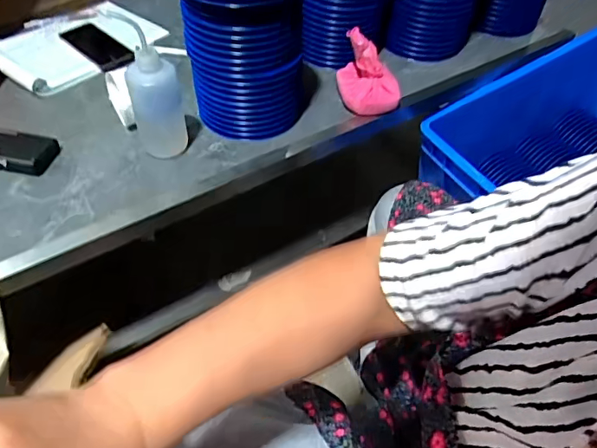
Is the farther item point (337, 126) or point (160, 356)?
point (337, 126)

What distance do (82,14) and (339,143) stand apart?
0.593 metres

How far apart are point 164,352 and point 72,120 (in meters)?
0.661

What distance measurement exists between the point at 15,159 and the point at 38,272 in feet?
0.595

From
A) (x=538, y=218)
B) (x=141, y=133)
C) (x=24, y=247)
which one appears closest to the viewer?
(x=538, y=218)

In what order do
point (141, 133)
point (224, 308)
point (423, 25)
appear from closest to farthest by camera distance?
point (224, 308), point (141, 133), point (423, 25)

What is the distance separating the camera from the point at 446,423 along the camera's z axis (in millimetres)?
313

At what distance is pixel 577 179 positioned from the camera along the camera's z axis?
27.9 centimetres

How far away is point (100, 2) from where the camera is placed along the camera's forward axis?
984 mm

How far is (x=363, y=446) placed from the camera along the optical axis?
48.8cm

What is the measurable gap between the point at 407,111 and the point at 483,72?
0.203 m

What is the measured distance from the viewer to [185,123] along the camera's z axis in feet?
2.550

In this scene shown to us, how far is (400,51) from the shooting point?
946mm

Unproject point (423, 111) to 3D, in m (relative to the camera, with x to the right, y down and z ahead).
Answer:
(0.227, -0.205, 0.901)

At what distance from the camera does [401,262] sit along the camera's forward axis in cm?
33.6

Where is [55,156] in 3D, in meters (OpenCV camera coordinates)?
(-0.369, -0.103, 0.750)

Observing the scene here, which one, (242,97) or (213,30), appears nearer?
(213,30)

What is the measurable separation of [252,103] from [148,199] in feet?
0.787

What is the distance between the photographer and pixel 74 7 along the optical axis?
966 millimetres

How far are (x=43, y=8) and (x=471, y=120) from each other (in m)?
0.855

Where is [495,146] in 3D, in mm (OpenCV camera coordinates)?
(414, -163, 1042)

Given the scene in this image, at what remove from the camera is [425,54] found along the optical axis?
950 millimetres

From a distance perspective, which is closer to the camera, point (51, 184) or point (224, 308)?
point (224, 308)
